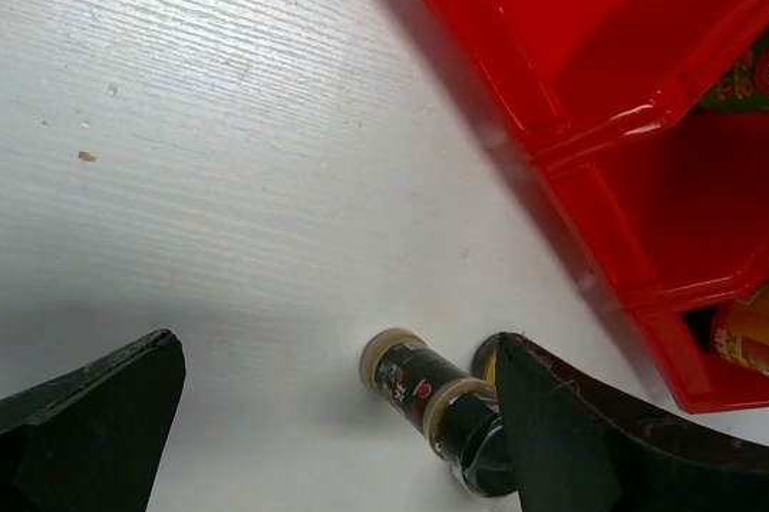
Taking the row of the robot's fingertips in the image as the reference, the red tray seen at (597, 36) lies above it.
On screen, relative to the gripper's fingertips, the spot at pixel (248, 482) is lower.
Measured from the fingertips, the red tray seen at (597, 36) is 26.8 cm away.
